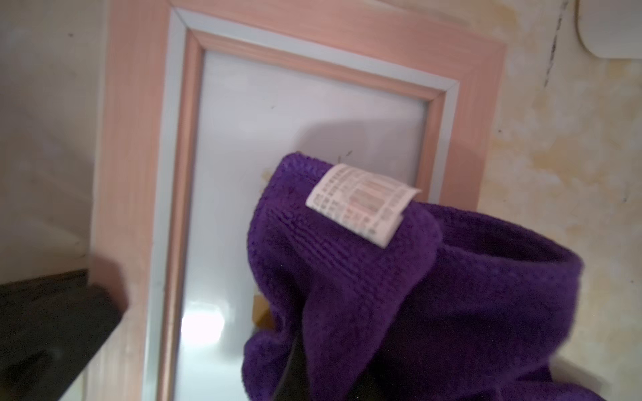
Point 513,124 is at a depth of 0.12 m.
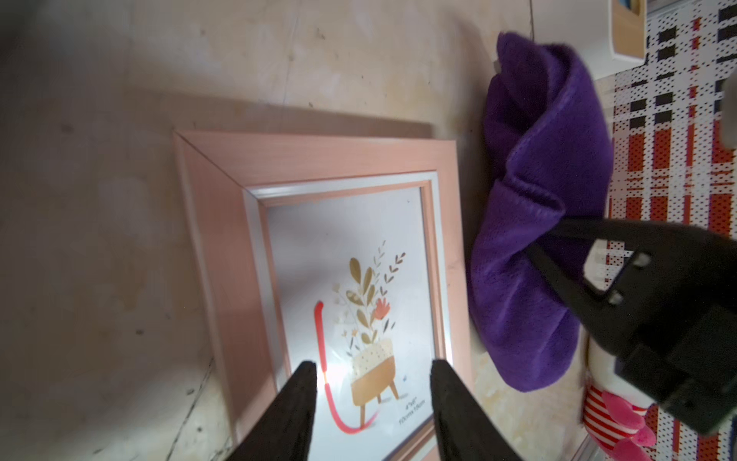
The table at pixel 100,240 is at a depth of 0.08 m.
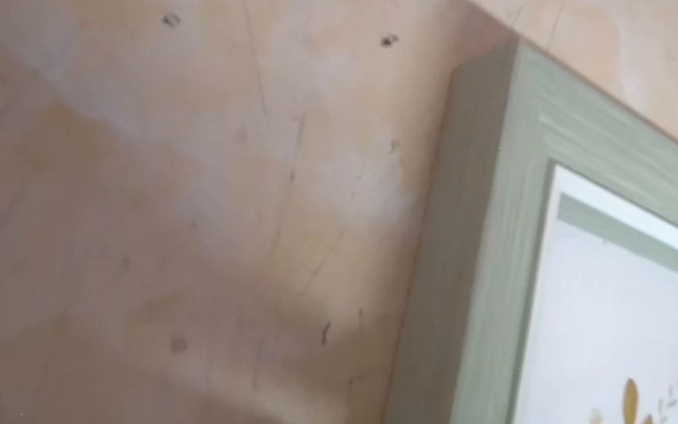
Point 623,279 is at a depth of 0.12 m.
